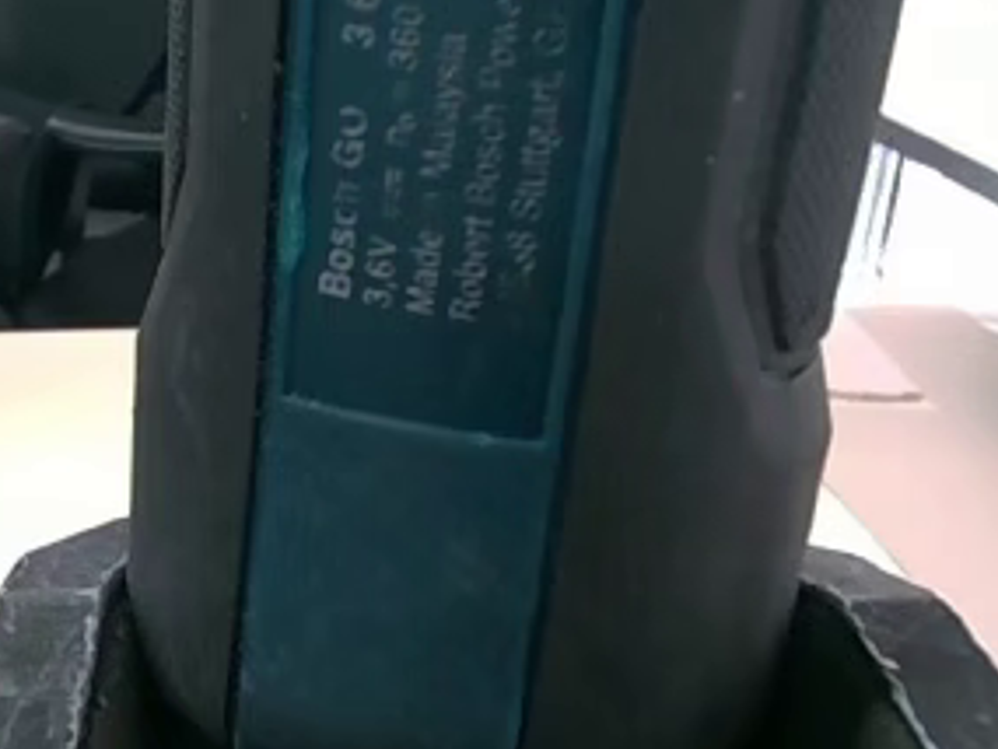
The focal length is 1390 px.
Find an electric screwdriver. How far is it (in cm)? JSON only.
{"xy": [530, 50], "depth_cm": 5.8}
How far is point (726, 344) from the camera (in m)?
0.061
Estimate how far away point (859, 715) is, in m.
0.070
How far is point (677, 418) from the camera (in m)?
0.062
